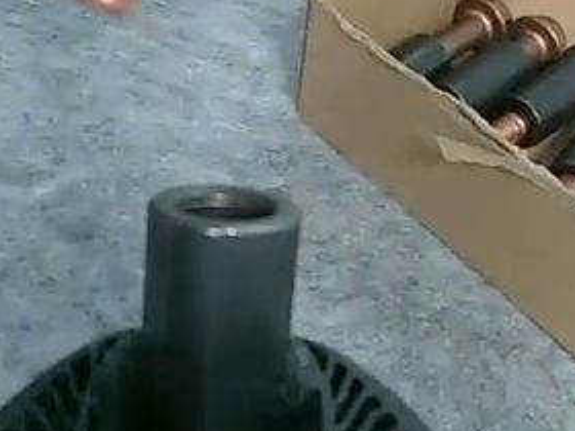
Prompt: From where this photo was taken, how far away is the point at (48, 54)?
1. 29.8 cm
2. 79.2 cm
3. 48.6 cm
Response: 1

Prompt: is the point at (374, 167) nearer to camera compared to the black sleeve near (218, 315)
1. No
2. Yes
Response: 1

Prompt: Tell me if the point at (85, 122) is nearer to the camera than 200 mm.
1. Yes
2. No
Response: 2

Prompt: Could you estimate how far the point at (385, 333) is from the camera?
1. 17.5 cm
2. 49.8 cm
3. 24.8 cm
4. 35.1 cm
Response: 3

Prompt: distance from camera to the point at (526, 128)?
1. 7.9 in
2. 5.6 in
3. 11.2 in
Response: 3

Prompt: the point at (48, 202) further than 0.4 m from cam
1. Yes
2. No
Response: 2

